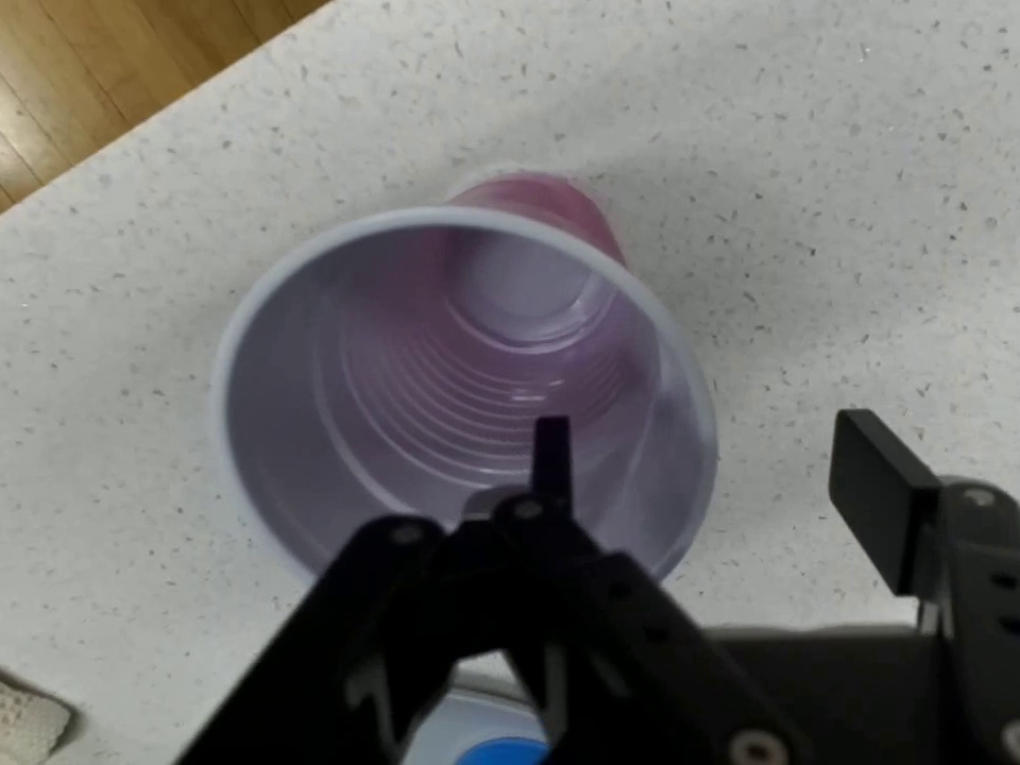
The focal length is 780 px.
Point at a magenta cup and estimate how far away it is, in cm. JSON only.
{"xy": [455, 320], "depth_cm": 25.0}
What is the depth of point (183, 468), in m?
0.29
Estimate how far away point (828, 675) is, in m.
0.09
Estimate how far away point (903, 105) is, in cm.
22.1
